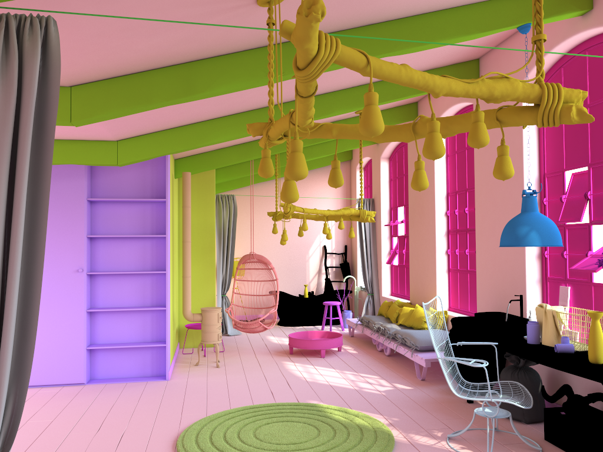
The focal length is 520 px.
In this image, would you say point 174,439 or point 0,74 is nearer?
point 0,74

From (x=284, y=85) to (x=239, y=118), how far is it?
0.88 m

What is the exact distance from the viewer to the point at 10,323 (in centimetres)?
219

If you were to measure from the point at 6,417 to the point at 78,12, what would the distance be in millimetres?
2122

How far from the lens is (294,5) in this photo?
3583 millimetres

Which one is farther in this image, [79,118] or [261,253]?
[261,253]

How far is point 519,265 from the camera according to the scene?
588 cm

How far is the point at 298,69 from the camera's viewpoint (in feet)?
6.69

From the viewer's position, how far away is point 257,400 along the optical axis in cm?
583

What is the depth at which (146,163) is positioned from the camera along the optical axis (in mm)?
6984

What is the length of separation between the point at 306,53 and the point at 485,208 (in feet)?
17.2

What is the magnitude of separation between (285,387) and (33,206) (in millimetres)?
4607

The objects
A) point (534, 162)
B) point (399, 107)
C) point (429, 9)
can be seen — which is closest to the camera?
point (429, 9)

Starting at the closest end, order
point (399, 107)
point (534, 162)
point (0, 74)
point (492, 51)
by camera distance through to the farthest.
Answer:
point (0, 74)
point (534, 162)
point (492, 51)
point (399, 107)

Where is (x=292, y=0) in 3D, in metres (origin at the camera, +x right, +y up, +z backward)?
(-0.06, 1.55, -3.49)

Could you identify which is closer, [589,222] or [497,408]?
[497,408]

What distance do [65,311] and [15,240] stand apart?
4742 millimetres

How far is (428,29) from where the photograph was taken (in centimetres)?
446

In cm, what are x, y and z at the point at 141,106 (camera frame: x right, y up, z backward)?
(-123, 97, -403)

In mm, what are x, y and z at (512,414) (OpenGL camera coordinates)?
(2045, -1764, -5058)

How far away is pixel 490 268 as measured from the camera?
650 centimetres

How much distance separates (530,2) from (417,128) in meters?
2.57

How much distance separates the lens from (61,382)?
6480 mm
